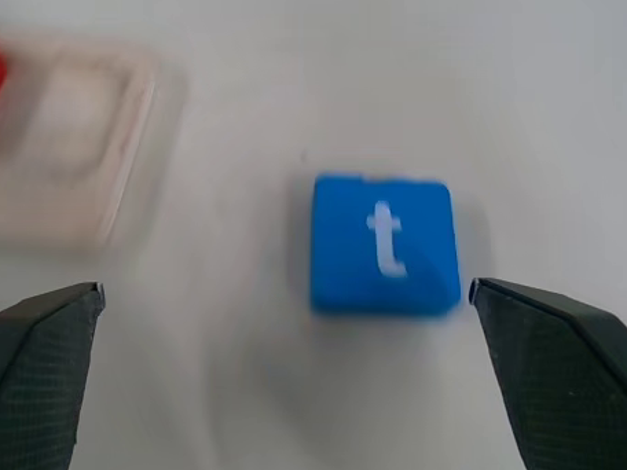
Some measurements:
Please report the distance between the lens and the surface at x=567, y=447. (in centimetres)
Answer:
7.6 cm.
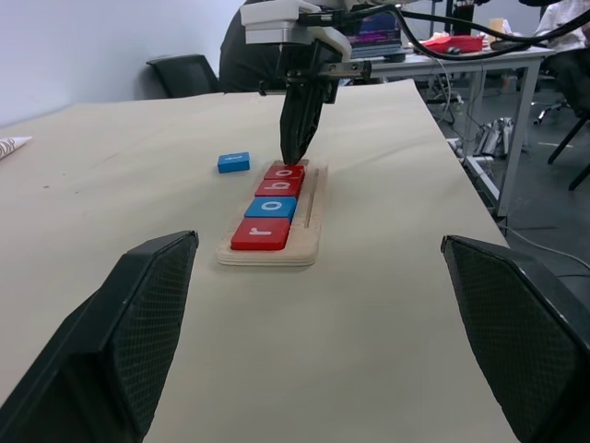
Please report the distance between the lens and the surface at x=330, y=44. (in centimetres)
Answer:
28.8 cm.
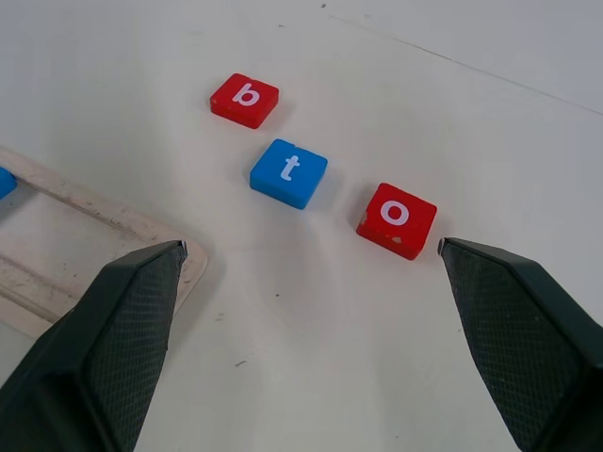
Please report the distance between the lens and the surface at x=562, y=315. (in centimetres)
Answer:
6.3 cm.
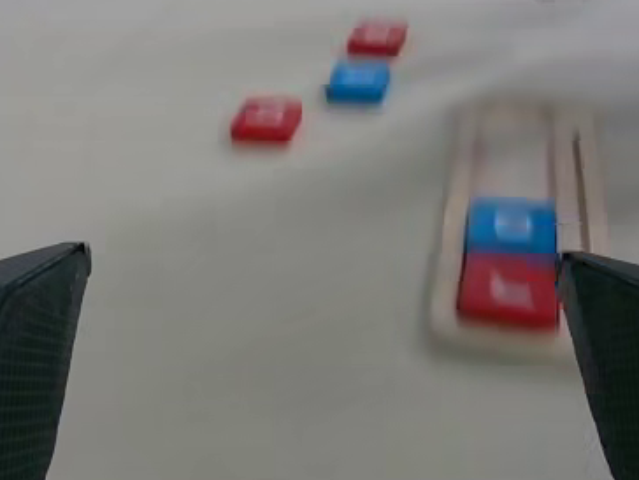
Please report the distance between the lens and the surface at x=483, y=285. (in centimetres)
Answer:
24.1 cm.
